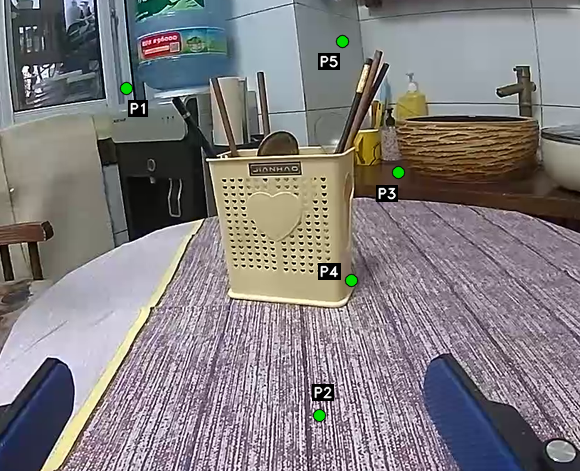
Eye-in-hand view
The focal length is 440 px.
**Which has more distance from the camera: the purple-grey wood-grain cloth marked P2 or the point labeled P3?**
The point labeled P3.

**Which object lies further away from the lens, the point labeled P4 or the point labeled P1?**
The point labeled P1.

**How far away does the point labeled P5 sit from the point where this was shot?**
Roughly 126.4 cm.

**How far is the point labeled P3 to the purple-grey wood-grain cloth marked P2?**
Roughly 95.8 cm.

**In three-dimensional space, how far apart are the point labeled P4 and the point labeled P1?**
Roughly 108.8 cm.

